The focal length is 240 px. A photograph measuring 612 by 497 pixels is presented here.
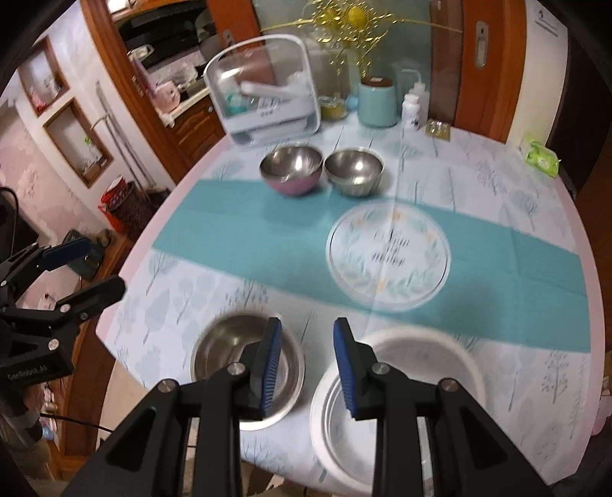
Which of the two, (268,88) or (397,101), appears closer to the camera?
(268,88)

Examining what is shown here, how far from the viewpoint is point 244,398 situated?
69mm

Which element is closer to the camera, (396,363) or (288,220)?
(396,363)

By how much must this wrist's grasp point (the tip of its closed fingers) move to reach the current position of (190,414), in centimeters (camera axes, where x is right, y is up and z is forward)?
(-4.3, -1.8, -6.5)

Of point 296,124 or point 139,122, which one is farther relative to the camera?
point 139,122

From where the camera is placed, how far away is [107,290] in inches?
4.16

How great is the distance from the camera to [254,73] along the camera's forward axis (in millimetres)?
428

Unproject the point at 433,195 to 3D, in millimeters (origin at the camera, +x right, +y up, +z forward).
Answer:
(245, 130, 391)

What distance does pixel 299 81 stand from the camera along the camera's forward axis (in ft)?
1.475

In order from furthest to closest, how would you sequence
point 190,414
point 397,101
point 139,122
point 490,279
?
point 139,122 → point 397,101 → point 490,279 → point 190,414

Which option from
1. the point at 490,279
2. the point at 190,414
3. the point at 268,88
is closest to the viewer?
the point at 190,414

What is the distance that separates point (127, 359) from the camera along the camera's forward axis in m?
0.323

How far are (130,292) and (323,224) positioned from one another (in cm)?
43.6

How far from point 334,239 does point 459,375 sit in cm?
27.7

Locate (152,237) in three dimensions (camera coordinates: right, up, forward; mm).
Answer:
(-373, 61, 474)

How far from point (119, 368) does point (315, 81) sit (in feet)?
3.114

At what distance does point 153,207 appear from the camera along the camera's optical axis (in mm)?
1322

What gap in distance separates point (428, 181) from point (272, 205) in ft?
1.050

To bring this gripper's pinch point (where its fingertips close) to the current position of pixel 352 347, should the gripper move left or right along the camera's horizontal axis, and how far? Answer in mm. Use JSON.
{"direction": "right", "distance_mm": 19}

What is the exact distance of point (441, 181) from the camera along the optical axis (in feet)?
1.337

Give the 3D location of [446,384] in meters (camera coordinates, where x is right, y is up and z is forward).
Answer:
(0.050, -0.044, 0.065)

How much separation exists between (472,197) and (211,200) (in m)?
0.567

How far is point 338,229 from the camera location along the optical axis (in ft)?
1.266

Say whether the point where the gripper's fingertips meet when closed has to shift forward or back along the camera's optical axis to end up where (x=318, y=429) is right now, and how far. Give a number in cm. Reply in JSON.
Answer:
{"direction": "forward", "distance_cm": 9.5}

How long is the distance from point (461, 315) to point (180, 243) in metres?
0.527

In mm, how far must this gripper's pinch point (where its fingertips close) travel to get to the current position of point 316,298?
203

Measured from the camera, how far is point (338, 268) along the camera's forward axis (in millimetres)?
350
